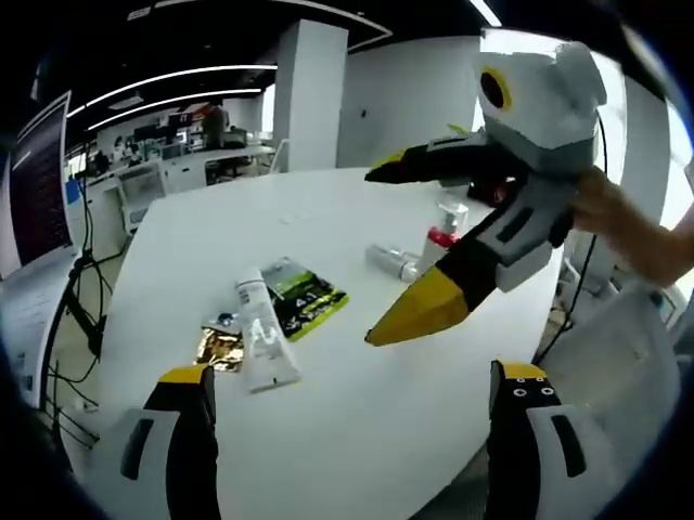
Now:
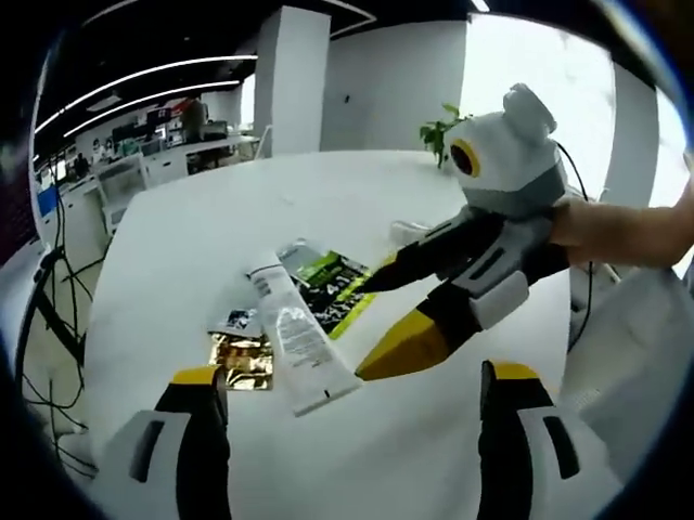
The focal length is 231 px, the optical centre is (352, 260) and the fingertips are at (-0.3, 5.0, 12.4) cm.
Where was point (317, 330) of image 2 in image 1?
[278, 334]
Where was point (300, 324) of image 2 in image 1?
[266, 328]
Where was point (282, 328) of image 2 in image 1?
[253, 329]
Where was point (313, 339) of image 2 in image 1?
[274, 340]
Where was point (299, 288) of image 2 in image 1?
[275, 300]
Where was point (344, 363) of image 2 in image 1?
[292, 360]
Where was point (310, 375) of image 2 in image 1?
[266, 365]
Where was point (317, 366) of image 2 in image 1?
[272, 359]
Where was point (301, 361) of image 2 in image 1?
[262, 354]
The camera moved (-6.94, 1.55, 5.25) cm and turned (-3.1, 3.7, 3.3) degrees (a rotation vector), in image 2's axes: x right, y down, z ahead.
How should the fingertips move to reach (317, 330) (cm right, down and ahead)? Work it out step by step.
In image 1: (278, 334)
Lens distortion: too large to triangulate
Estimated depth ≈ 20.1 cm
Right of the camera ≈ -3.2 cm
Down from the camera ≈ 6.4 cm
From the fingertips = (right, down, depth) - fingertips = (-3.2, 6.4, 20.1) - (-0.3, 5.0, 12.4) = (-2.9, 1.4, 7.7) cm
Between the fingers? no
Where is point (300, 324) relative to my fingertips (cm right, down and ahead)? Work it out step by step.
In image 1: (266, 328)
Lens distortion: too large to triangulate
Estimated depth ≈ 20.2 cm
Right of the camera ≈ -4.7 cm
Down from the camera ≈ 5.9 cm
From the fingertips = (right, down, depth) - fingertips = (-4.7, 5.9, 20.2) - (-0.3, 5.0, 12.4) = (-4.4, 0.9, 7.8) cm
Between the fingers? no
